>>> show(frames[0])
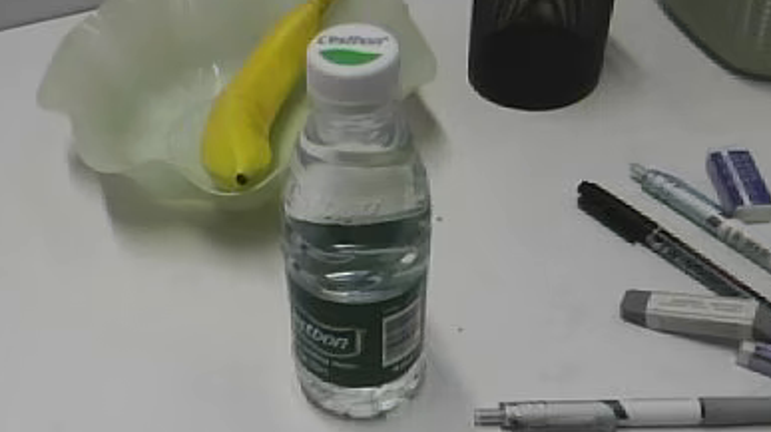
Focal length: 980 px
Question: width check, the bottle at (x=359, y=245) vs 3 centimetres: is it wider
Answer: yes

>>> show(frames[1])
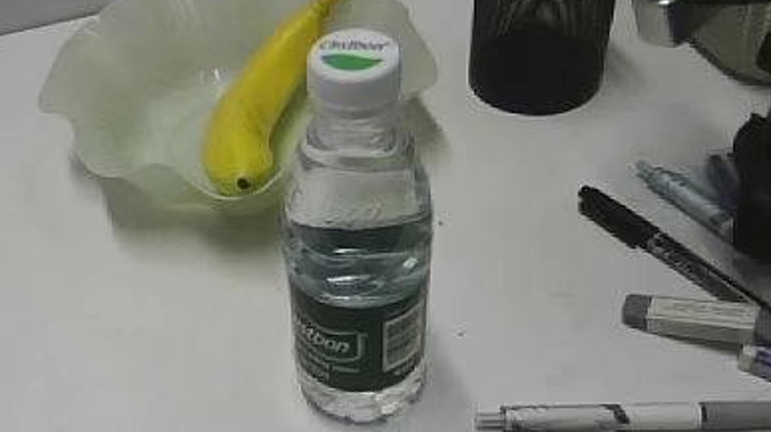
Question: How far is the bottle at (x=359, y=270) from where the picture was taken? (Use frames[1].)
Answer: around 36.3 centimetres

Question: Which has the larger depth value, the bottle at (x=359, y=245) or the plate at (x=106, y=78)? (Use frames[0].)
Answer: the plate

